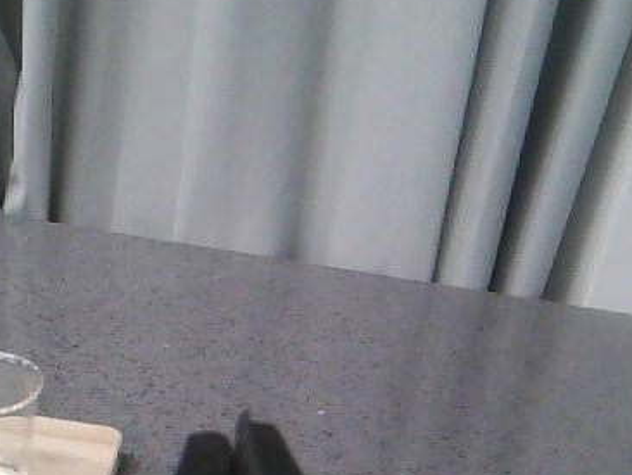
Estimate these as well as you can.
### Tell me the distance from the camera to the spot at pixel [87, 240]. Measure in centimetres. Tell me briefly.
I'd estimate 70.8 cm.

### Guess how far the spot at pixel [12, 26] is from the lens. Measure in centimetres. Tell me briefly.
It's roughly 69.1 cm from the lens.

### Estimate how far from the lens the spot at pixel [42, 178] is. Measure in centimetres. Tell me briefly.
72.3 cm, roughly.

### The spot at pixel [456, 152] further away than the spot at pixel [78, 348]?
yes

